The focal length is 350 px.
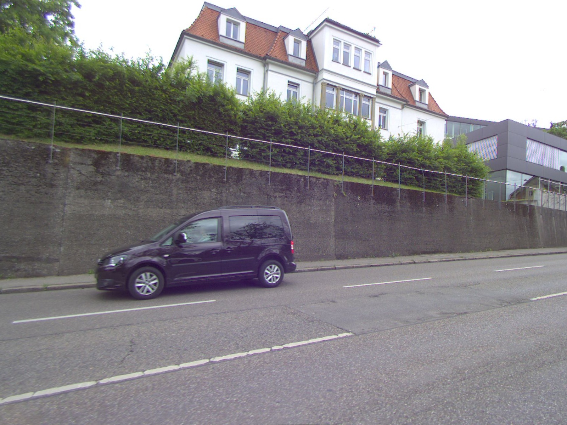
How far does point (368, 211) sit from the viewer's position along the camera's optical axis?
47.7 ft

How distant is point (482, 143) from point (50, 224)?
34363mm

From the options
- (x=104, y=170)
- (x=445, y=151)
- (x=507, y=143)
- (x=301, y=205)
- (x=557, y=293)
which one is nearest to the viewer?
(x=557, y=293)

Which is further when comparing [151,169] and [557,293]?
[151,169]

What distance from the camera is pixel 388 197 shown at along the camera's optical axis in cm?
1513

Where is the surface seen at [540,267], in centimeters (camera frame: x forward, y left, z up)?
(1051, -815, -168)

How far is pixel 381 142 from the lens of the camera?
1791 centimetres

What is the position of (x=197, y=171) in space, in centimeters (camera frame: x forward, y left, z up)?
(1146, 274, 127)

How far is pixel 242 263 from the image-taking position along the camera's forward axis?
790 cm

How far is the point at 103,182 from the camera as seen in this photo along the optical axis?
403 inches

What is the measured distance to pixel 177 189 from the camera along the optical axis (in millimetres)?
11097

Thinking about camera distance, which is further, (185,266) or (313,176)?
(313,176)

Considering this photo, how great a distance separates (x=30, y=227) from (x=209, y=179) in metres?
4.83

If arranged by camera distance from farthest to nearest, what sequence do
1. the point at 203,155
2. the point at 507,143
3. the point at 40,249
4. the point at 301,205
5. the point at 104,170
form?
the point at 507,143 → the point at 203,155 → the point at 301,205 → the point at 104,170 → the point at 40,249

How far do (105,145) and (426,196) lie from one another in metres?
13.6

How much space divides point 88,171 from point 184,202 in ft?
8.73

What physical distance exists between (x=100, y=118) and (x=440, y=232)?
49.5 feet

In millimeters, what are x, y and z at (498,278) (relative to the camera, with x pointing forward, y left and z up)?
(8558, -5490, -1629)

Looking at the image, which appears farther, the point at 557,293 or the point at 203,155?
the point at 203,155

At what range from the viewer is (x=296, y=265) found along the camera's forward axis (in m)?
8.43

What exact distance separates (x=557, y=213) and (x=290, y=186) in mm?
20012

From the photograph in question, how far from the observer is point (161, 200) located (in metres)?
10.8

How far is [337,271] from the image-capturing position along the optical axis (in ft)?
33.5
